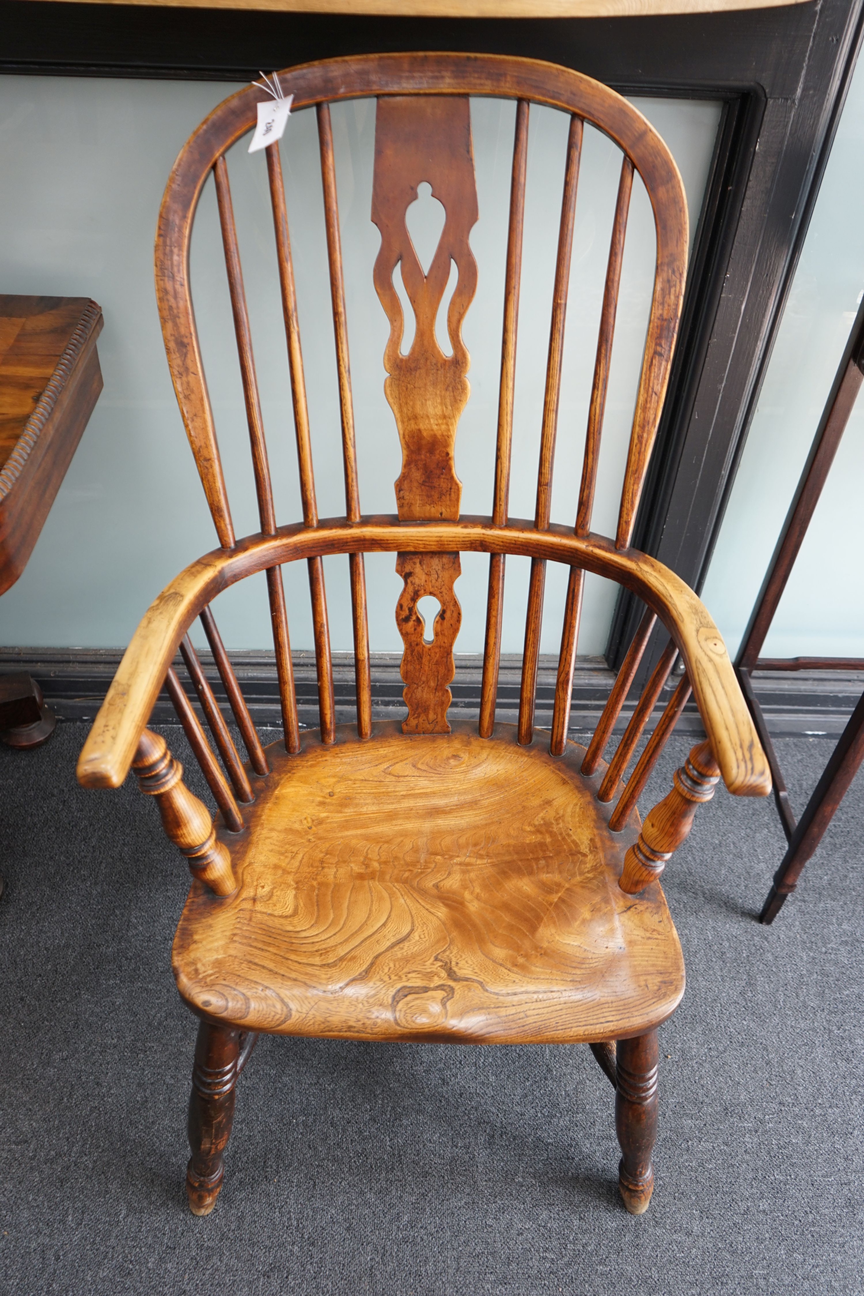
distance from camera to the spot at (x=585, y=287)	1377 millimetres.
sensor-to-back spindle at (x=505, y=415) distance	1116 millimetres.
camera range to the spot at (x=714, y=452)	1476 millimetres.
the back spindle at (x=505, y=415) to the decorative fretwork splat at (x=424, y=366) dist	91 millimetres.
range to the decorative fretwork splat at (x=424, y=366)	1108 millimetres.
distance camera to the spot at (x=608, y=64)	1208 millimetres.
